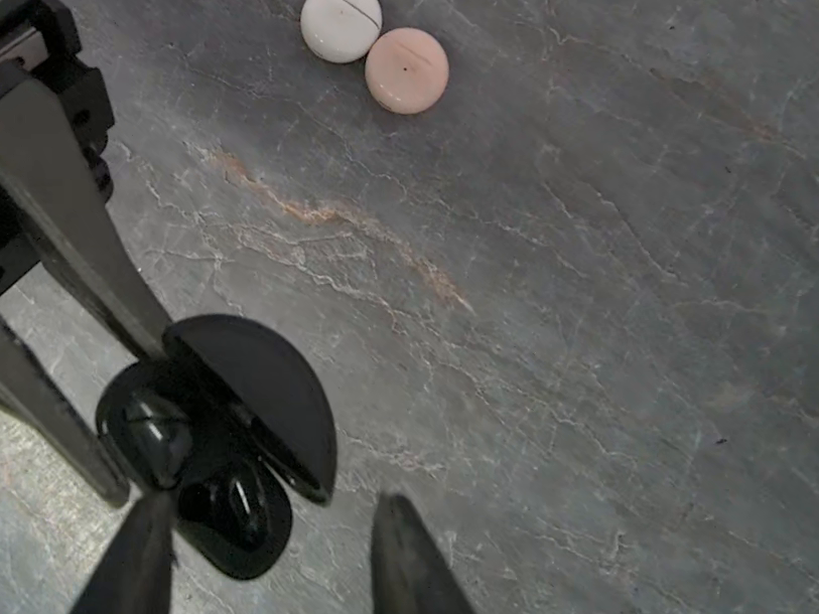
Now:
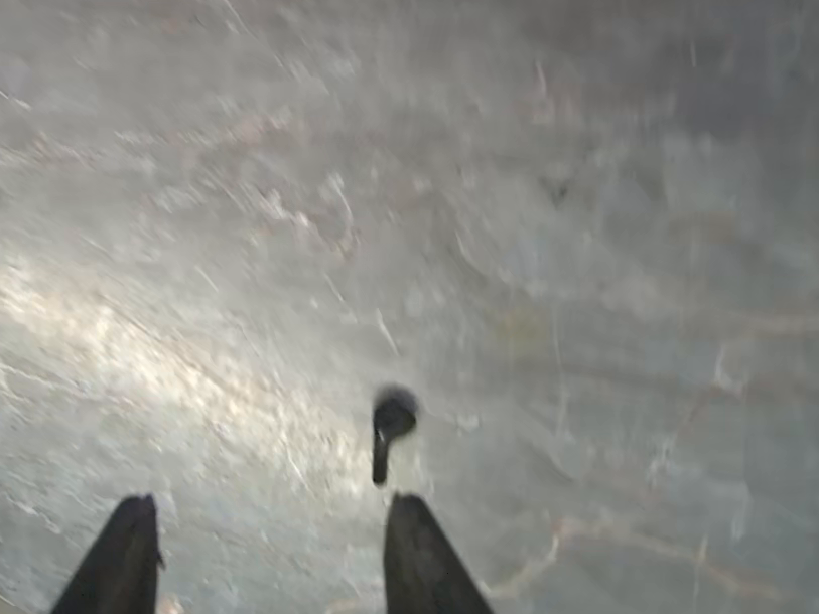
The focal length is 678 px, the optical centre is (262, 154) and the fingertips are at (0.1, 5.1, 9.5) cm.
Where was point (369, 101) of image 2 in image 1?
[496, 491]
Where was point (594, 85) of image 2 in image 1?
[649, 570]
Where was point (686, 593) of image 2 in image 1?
out of view
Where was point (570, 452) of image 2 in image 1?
out of view
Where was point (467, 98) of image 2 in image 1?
[562, 528]
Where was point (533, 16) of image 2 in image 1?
[624, 500]
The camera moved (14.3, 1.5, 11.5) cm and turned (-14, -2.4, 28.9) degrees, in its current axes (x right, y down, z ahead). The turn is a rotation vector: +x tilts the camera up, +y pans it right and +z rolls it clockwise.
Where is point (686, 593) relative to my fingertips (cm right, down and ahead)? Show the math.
Match in image 1: out of view, so can't triangulate
Depth by eye ≈ 25.3 cm
Right of the camera ≈ 15.8 cm
Down from the camera ≈ 15.3 cm
From the fingertips = (right, down, depth) − fingertips = (15.8, 15.3, 25.3) − (0.1, 5.1, 9.5) = (15.7, 10.2, 15.8) cm
Is that point where the fingertips would close? no
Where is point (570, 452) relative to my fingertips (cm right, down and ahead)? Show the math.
Match in image 1: out of view, so can't triangulate
Depth by eye ≈ 25.7 cm
Right of the camera ≈ 11.7 cm
Down from the camera ≈ 10.6 cm
From the fingertips = (right, down, depth) − fingertips = (11.7, 10.6, 25.7) − (0.1, 5.1, 9.5) = (11.6, 5.5, 16.2) cm
Is that point where the fingertips would close? no
